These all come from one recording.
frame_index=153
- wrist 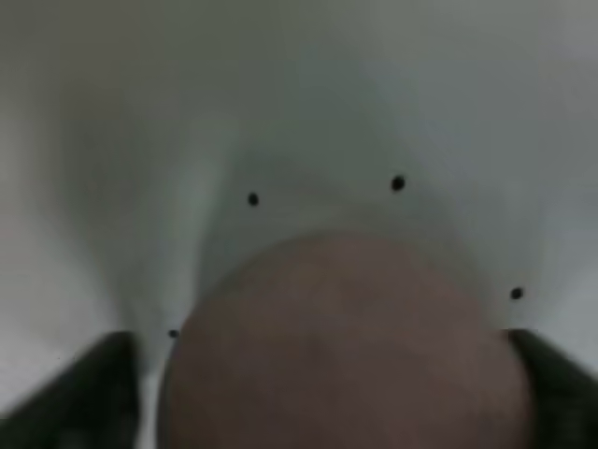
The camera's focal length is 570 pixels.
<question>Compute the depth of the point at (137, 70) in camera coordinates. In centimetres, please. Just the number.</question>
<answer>9.6</answer>
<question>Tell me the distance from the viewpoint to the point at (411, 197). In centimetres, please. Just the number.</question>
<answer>10.3</answer>
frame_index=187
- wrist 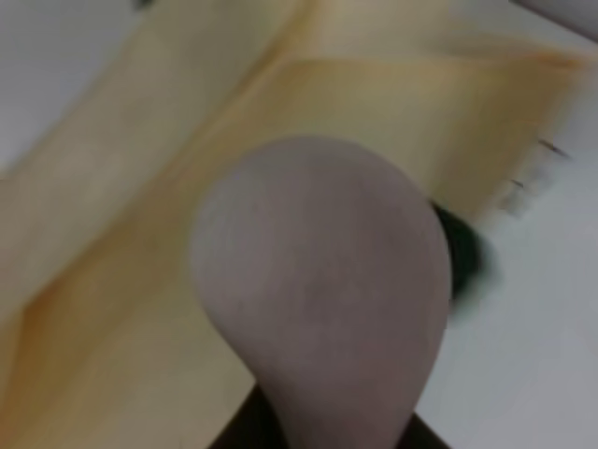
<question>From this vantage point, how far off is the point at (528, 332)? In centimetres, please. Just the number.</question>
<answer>28.2</answer>
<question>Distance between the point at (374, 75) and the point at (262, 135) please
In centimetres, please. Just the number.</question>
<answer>7.8</answer>
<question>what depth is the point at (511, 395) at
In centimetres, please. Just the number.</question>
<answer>27.4</answer>
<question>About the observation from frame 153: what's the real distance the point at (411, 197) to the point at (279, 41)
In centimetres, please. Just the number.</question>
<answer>3.6</answer>
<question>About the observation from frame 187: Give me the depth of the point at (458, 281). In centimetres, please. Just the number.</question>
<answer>29.7</answer>
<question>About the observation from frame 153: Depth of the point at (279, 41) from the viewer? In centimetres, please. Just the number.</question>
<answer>9.5</answer>
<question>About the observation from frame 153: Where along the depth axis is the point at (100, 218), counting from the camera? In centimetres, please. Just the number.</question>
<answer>10.1</answer>
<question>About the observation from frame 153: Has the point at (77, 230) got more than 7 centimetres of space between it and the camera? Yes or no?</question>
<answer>yes</answer>
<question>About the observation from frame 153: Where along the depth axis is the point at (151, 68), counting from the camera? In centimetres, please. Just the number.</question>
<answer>9.6</answer>
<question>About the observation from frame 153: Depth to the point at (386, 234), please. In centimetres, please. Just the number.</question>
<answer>10.5</answer>
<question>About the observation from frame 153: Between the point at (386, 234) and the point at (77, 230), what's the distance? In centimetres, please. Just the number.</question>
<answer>5.5</answer>
